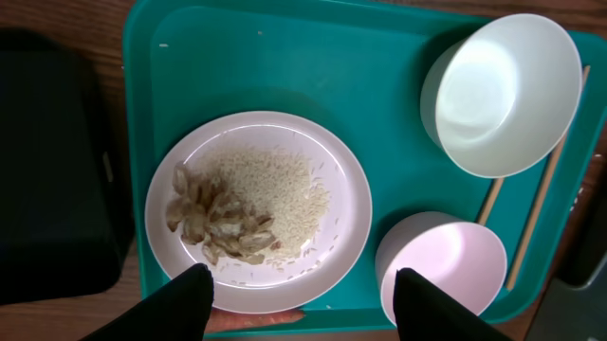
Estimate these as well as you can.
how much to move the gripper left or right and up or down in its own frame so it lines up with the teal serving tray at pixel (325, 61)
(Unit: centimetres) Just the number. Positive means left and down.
-1.7, -4.3
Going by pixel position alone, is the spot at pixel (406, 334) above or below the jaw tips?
Below
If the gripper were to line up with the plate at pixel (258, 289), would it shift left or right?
left
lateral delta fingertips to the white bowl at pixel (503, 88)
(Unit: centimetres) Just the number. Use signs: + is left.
-17.4
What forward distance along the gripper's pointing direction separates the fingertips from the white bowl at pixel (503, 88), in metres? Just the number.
0.201
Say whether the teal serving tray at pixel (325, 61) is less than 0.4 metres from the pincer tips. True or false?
True
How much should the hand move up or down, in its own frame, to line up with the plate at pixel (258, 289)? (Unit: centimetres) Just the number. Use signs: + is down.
15.8
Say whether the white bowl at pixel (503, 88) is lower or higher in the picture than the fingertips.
Higher
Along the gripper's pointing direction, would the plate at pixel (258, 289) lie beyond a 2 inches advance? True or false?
True
